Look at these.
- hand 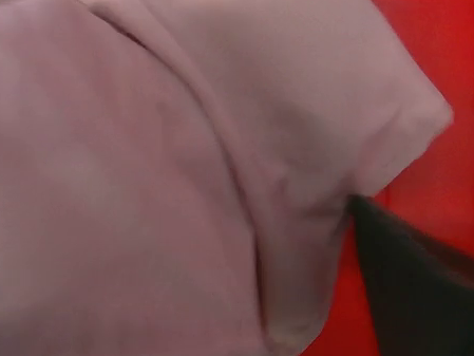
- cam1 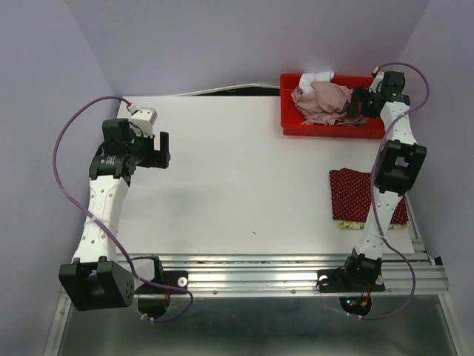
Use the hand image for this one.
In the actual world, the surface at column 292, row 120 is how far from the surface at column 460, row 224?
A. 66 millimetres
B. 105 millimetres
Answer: B
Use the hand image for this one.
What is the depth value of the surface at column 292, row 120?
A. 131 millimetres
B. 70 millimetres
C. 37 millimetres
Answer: A
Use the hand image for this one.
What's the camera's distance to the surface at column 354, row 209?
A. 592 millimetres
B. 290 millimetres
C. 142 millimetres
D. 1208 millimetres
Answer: C
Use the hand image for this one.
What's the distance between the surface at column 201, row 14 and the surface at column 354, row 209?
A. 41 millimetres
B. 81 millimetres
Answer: B
